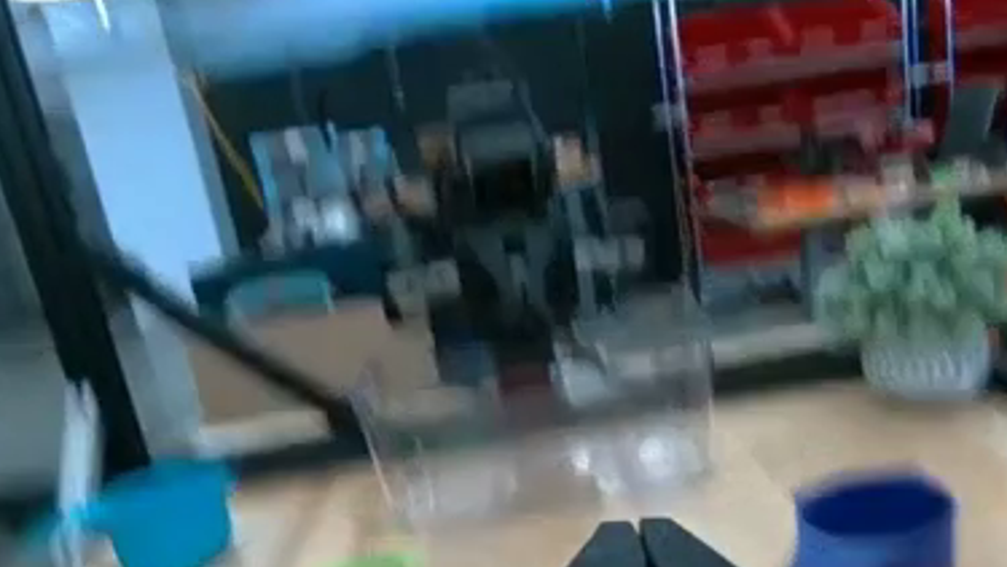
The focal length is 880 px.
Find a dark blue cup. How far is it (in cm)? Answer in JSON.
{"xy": [874, 560], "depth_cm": 38.5}
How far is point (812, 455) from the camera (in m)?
0.608
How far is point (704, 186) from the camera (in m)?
3.736
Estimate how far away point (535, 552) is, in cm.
53.7
